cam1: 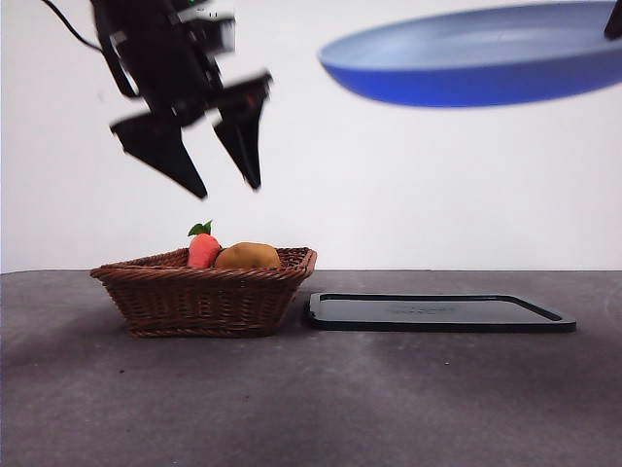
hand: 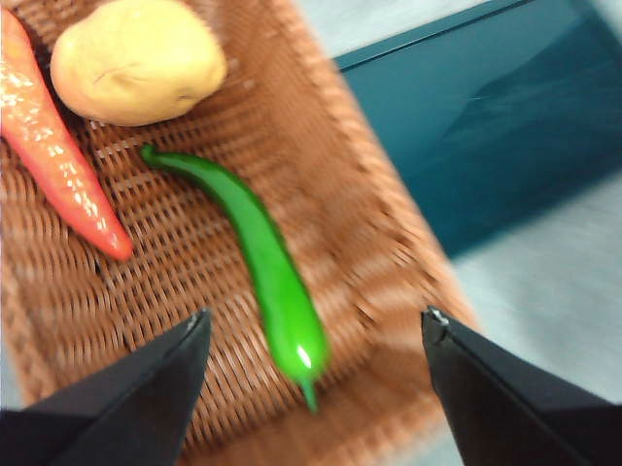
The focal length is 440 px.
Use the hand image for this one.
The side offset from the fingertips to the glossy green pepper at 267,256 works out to 2.7 centimeters to the left.
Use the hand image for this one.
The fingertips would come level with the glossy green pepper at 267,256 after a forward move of 9.7 centimeters.
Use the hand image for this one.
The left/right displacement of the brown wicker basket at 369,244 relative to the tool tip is 2.9 centimeters to the right.
